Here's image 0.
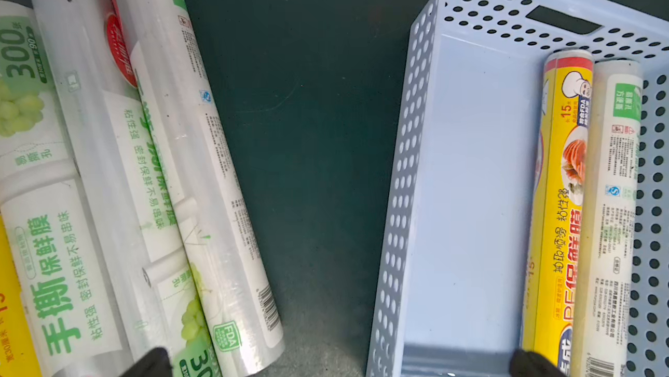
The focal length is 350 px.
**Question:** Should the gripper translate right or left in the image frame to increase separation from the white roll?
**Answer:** Right

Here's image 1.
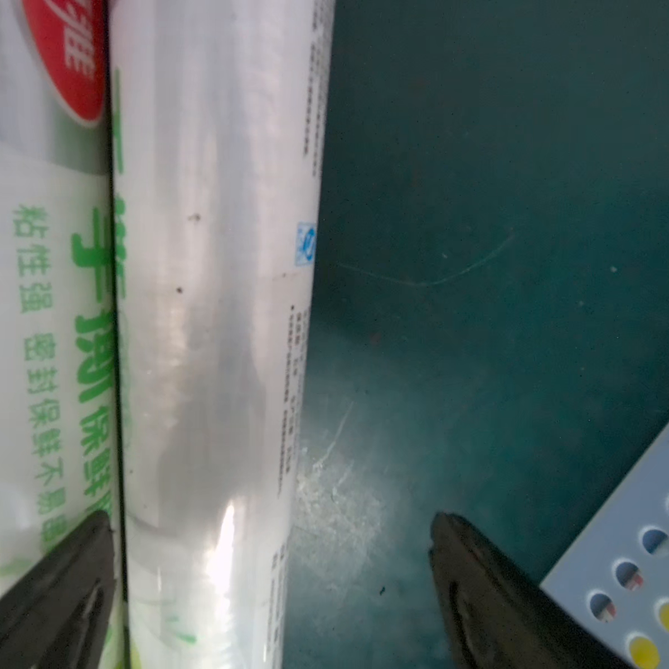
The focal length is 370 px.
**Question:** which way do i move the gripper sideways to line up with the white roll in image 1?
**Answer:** Left

